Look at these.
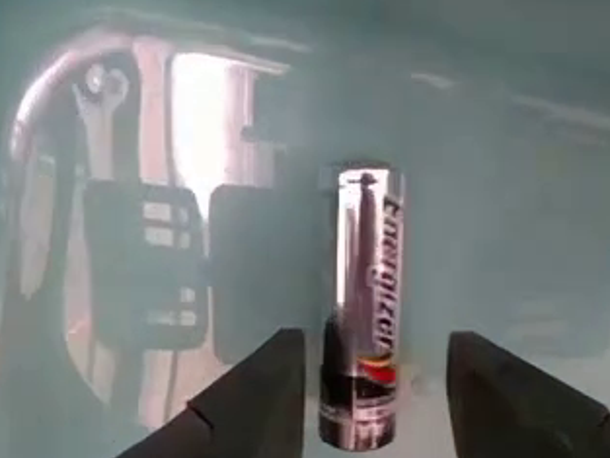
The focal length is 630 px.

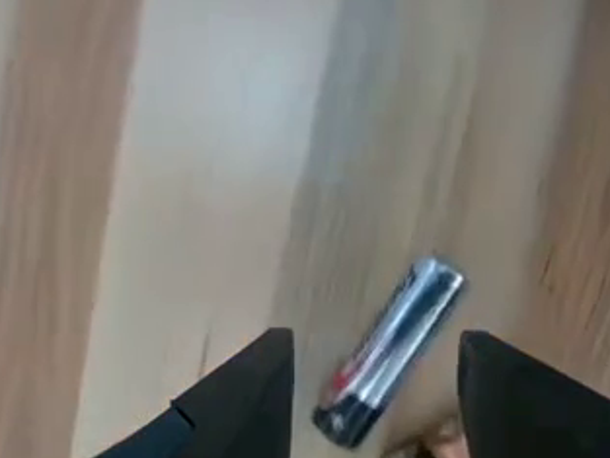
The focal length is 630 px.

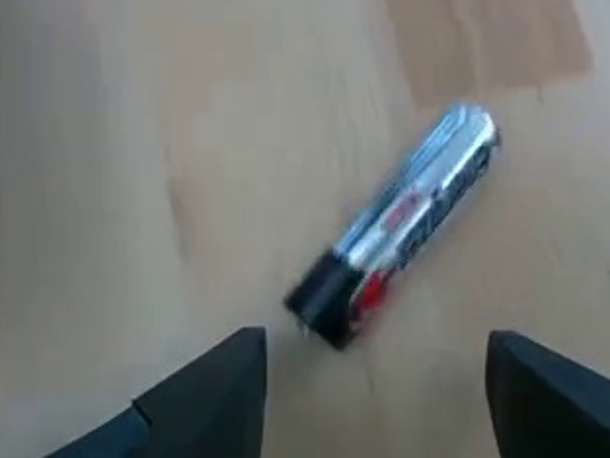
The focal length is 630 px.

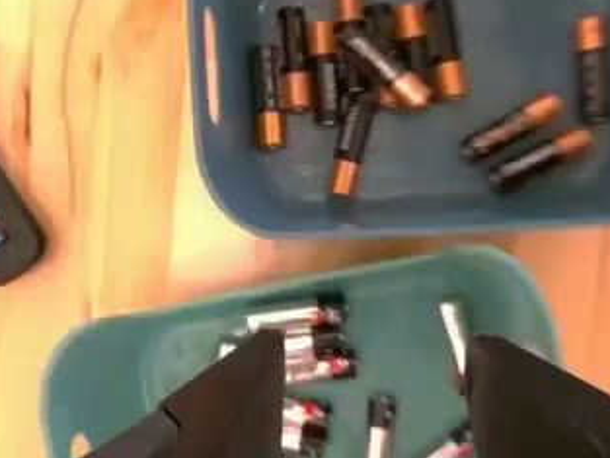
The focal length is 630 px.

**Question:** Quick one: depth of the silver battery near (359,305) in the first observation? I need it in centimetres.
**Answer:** Roughly 10.9 cm from the viewpoint.

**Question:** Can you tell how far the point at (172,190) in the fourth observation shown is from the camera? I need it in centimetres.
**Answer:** Close to 32.5 cm.

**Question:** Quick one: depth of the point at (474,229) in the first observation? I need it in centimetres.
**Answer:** Maybe 11.4 cm.

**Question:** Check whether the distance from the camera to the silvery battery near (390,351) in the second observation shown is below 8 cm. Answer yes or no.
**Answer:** No.

